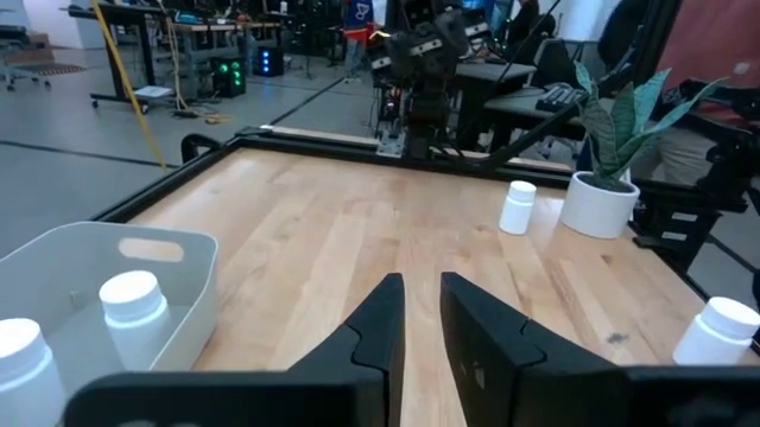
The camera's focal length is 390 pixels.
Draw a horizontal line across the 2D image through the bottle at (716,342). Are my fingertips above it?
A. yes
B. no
A
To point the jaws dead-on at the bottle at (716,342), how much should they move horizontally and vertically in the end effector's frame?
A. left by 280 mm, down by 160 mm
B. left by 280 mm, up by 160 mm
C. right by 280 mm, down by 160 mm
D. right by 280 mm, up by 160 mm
C
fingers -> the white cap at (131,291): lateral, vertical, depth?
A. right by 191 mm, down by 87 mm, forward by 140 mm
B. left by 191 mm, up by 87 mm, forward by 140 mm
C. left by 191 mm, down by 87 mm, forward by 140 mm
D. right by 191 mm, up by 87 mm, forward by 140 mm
C
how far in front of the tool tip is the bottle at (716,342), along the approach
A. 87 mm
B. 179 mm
B
